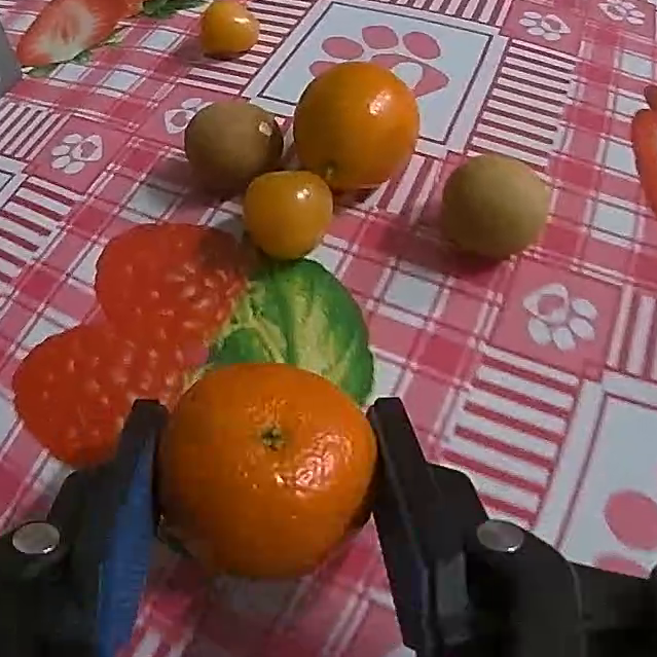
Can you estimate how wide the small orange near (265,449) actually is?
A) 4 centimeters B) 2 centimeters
A
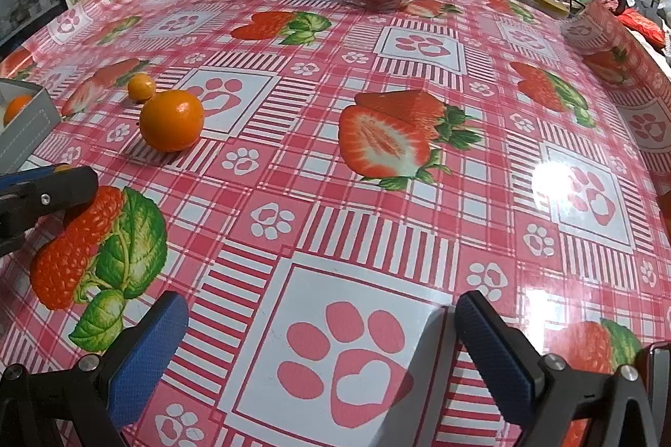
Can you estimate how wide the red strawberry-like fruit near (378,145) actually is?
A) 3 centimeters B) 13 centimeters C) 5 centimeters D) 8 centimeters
C
